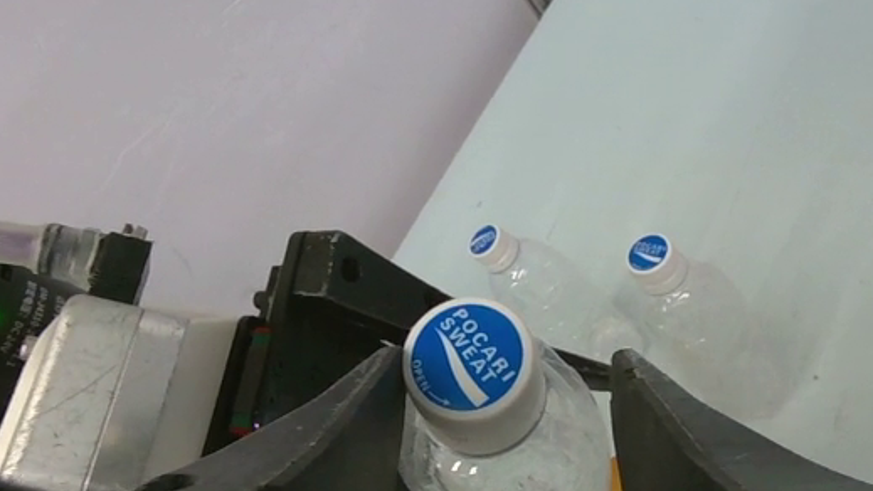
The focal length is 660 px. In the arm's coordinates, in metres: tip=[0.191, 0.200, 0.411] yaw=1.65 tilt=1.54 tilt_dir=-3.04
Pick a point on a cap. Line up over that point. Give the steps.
Cap: at (475, 352)
Going straight down, the gripper lands at: (506, 364)
Error right in the image ≈ -0.001 m
Error up in the image ≈ -0.002 m
Image right, in the arm's axes = (cos(yaw), sin(yaw)) = (cos(1.65), sin(1.65)) = (-0.079, 0.997)
Image up, in the arm's axes = (-sin(yaw), cos(yaw)) = (-0.997, -0.079)
Move = error right · image right + error up · image up = -0.001 · (-0.079, 0.997) + (-0.002) · (-0.997, -0.079) = (0.002, -0.001) m
Goal = tip + move = (0.191, 0.200) + (0.002, -0.001) = (0.193, 0.199) m
Length of the move = √(0.002² + (-0.001)²) = 0.002 m
Lined up already (within 0.02 m)? 0.002 < 0.02, so yes
